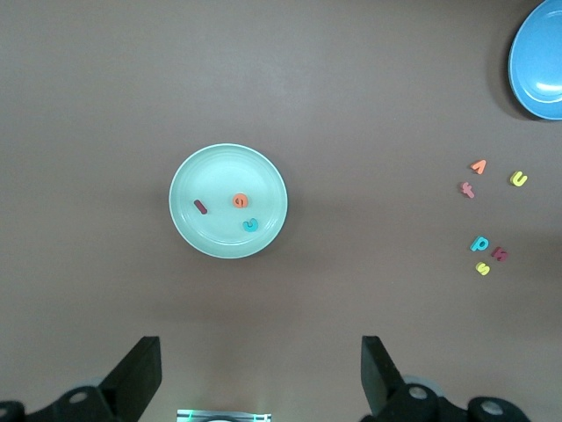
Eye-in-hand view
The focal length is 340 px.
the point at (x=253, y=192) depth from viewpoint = 0.593 meters
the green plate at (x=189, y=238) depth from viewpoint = 0.586 meters
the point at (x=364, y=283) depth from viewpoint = 0.656 meters
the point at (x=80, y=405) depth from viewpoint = 0.099 meters
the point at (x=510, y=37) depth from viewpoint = 0.563 meters
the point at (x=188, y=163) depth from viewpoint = 0.556 meters
